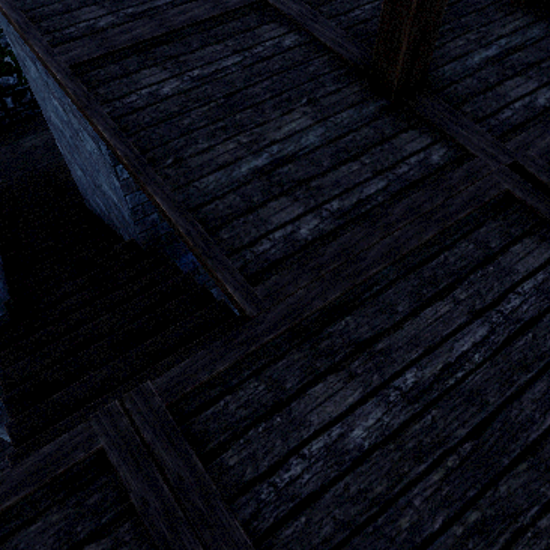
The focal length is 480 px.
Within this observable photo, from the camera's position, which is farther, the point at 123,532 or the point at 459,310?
the point at 459,310

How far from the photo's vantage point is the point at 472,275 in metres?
2.92

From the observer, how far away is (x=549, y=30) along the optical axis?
14.9ft

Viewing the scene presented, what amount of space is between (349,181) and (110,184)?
110 inches

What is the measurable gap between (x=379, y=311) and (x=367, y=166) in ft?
4.00

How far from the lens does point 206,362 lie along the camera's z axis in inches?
101

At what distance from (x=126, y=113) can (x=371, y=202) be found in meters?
2.02

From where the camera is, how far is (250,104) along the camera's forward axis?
12.8 feet

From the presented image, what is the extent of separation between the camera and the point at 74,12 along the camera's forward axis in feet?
15.3

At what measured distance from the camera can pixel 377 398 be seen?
2467 mm

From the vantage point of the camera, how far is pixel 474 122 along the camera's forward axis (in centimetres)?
379

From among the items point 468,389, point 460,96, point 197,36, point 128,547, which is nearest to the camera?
point 128,547

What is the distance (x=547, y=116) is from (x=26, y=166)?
13417 mm

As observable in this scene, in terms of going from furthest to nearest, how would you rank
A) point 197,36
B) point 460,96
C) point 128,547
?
point 197,36 → point 460,96 → point 128,547

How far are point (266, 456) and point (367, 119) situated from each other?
267 cm

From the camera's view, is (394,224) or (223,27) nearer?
(394,224)

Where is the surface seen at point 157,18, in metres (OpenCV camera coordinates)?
(-1.06, -2.30, 4.54)

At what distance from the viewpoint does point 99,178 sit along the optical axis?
547 cm

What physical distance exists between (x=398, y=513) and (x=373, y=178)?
86.2 inches

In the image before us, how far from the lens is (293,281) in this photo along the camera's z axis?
2.86 m

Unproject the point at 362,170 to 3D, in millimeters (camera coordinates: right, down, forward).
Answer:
(633, -735, 3456)

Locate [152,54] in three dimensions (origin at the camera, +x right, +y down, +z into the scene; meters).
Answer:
(-1.04, -1.87, 4.27)
